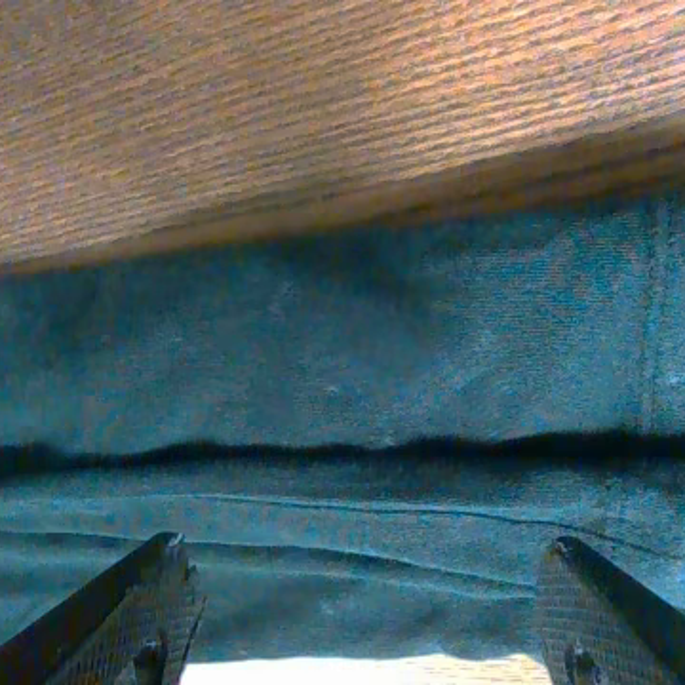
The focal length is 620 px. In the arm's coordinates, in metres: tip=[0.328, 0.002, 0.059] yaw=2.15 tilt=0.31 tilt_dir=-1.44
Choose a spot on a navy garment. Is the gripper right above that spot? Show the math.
Navy garment: pixel (379, 406)
Where the gripper would land: (429, 422)
Error right in the picture ≈ -0.013 m
Error up in the picture ≈ 0.002 m
Picture right, in the arm's axes = (cos(yaw), sin(yaw)) = (cos(2.15), sin(2.15)) = (-0.547, 0.837)
Picture up, in the arm's axes = (-sin(yaw), cos(yaw)) = (-0.837, -0.547)
Move = error right * picture right + error up * picture up = -0.013 * (-0.547, 0.837) + 0.002 * (-0.837, -0.547) = (0.005, -0.012) m
Target = tip + move = (0.328, 0.002) + (0.005, -0.012) = (0.333, -0.010) m
Length of the move = sqrt(0.005^2 + (-0.012)^2) = 0.013 m
Lined up (within 0.02 m)? 0.013 < 0.02, so yes
